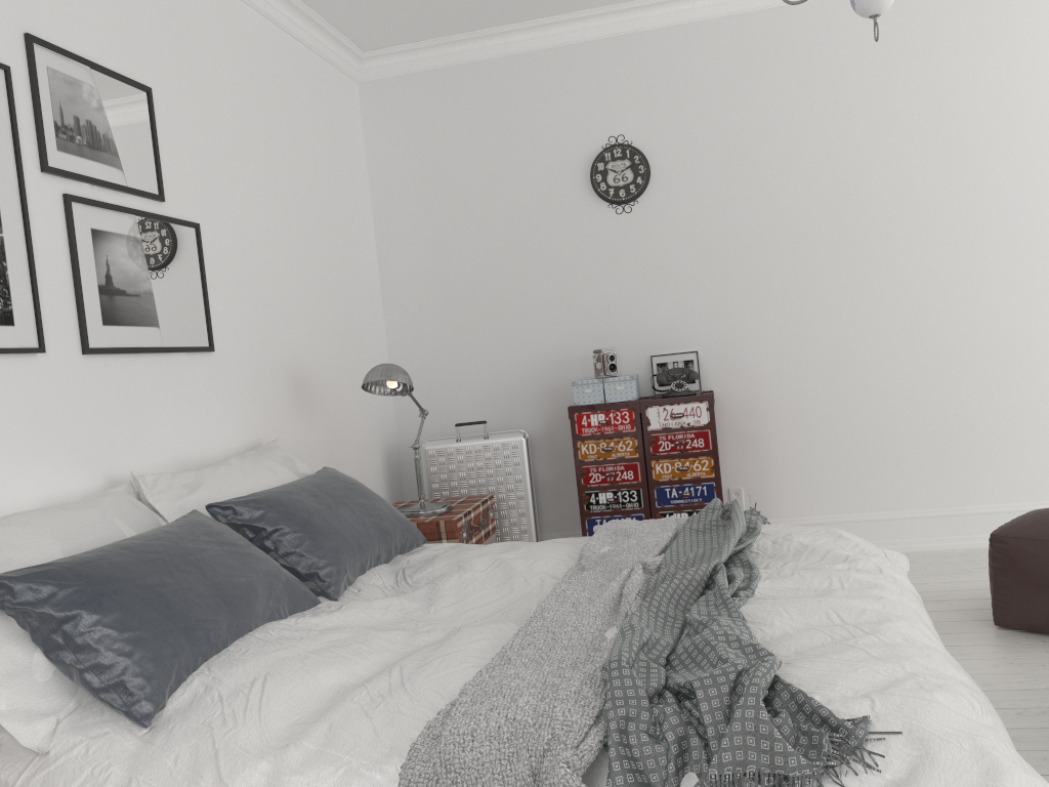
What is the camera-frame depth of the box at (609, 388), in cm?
487.8
